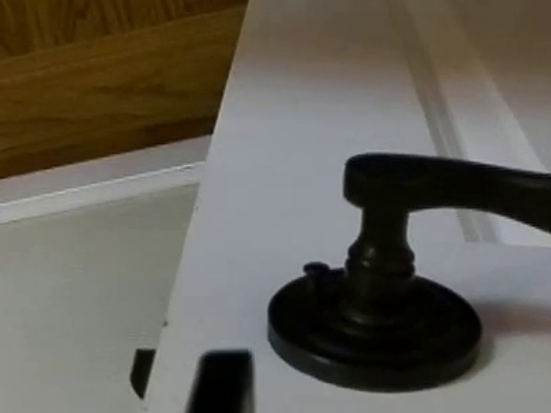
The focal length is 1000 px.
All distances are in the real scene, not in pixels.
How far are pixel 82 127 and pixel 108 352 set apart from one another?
19.57 inches

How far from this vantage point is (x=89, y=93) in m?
1.235

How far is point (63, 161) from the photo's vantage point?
1268 millimetres

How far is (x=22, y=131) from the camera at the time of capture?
1255 mm

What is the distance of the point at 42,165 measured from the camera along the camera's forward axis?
127.3 centimetres

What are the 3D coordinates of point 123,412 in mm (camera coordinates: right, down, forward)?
(-109, 149, 718)

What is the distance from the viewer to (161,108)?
1.240 metres

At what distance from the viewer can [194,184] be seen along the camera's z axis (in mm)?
1120

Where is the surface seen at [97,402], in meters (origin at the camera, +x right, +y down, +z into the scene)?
(-0.132, 0.147, 0.744)

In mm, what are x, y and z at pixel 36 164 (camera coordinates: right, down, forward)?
(-293, -50, 1270)

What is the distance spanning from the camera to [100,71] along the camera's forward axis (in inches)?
48.21

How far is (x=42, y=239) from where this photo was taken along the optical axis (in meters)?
1.080

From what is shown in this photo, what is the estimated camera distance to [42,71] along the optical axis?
1.226m
